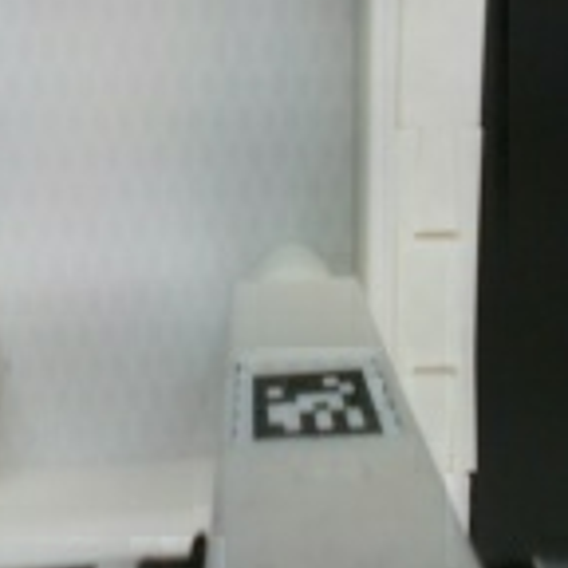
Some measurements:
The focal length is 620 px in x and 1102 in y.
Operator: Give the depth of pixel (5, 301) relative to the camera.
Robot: Close to 18.1cm.
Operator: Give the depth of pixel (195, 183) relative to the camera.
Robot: Close to 18.0cm.
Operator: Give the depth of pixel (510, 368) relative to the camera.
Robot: Close to 18.9cm.
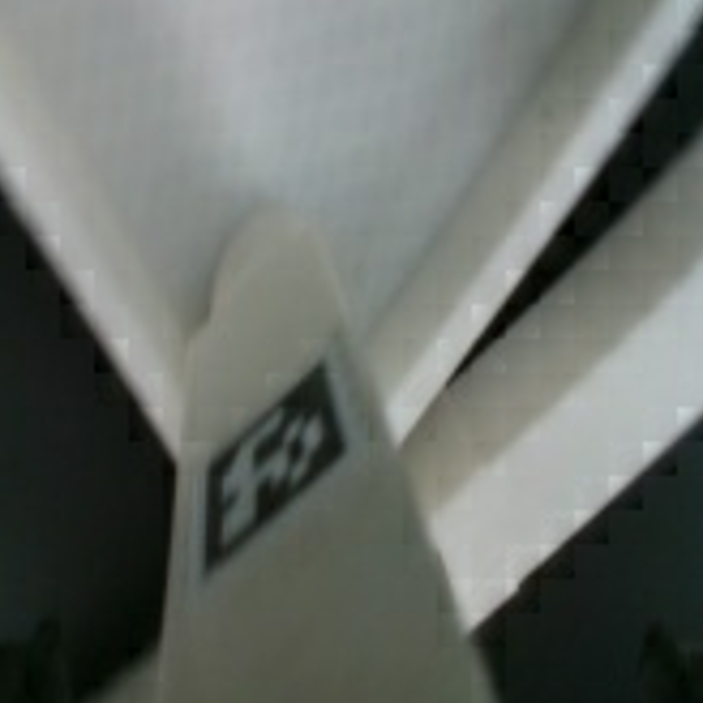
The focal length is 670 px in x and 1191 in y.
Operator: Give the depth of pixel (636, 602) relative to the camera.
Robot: Close to 21.6cm.
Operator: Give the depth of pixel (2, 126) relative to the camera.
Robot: Close to 14.4cm.
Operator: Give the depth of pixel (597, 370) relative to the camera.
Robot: Close to 16.4cm.
